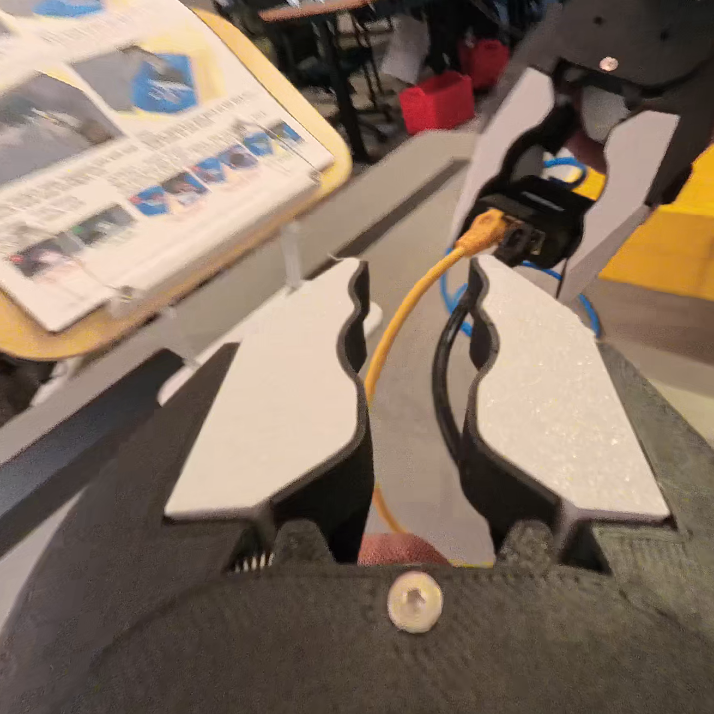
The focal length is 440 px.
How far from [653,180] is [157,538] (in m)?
0.215

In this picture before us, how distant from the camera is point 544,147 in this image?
0.224 m

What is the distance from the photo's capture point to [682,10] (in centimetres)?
15.3

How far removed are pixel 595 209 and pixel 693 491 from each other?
0.167m

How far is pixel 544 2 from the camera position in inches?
146.50

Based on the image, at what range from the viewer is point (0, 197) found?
0.341 meters

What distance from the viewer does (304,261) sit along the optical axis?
65.2 centimetres

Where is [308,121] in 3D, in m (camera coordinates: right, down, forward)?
(-0.050, -0.250, 0.444)

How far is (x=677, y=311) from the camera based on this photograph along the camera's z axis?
0.390 metres

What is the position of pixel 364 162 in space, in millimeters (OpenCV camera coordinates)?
(60, -1245, 2662)

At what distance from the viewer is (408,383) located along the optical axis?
0.437 m

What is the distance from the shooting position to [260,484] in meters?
0.071

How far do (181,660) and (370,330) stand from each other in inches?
17.89

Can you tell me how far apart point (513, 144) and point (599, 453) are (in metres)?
0.196

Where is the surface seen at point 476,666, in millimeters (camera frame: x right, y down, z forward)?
(13, 31, 48)

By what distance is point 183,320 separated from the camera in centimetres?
62.9

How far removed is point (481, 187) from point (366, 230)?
0.464m
